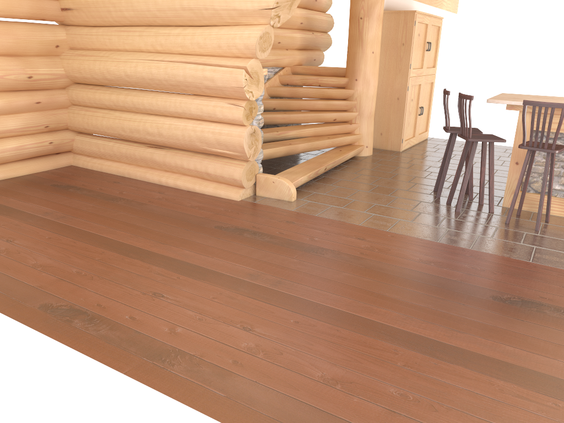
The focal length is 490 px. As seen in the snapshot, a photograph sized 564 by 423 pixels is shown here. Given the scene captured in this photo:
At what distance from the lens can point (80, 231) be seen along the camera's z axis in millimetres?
4764

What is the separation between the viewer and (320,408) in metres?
2.50

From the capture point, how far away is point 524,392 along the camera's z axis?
2674 millimetres

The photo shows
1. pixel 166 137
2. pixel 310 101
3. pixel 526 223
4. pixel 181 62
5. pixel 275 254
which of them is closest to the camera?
pixel 275 254

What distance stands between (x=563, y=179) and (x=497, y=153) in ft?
12.0

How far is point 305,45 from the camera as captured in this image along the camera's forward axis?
885 centimetres

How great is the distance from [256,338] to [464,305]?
1575 millimetres

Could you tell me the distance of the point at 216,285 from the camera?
3770 mm

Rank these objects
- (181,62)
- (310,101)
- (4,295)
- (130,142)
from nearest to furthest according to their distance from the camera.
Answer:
1. (4,295)
2. (181,62)
3. (130,142)
4. (310,101)

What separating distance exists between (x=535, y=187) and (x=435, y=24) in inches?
190

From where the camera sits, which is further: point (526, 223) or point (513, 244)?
point (526, 223)

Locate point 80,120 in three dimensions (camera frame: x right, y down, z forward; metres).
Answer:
(-2.87, -1.29, 6.97)

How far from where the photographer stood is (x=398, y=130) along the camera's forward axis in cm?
888

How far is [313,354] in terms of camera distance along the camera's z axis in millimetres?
2946

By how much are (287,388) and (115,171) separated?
502cm

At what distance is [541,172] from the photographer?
5.64 meters

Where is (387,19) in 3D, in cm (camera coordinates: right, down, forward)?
(183, -334, 847)

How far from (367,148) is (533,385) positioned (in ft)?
20.1

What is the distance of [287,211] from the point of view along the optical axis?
5520 mm

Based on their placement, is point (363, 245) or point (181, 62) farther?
point (181, 62)

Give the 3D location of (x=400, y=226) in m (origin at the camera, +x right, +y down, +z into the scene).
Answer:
(1.25, 0.16, 5.14)

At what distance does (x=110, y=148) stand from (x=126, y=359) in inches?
182
